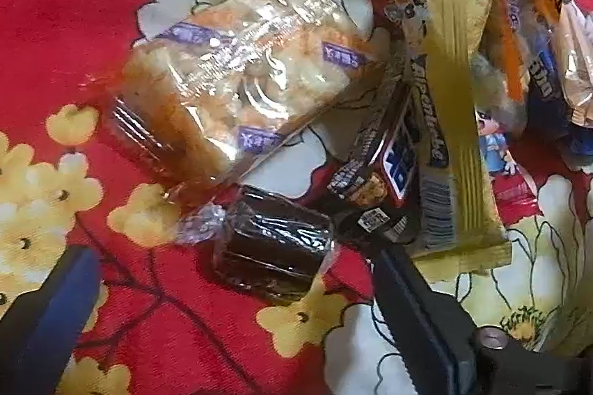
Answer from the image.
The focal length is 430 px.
the rice-cracker pack at pixel (243,84) depth (inches):
4.9
the dark wrapped snack at pixel (274,253) width (inches):
1.3
the dark wrapped snack at pixel (274,253) distance from viewpoint (inches):
4.5
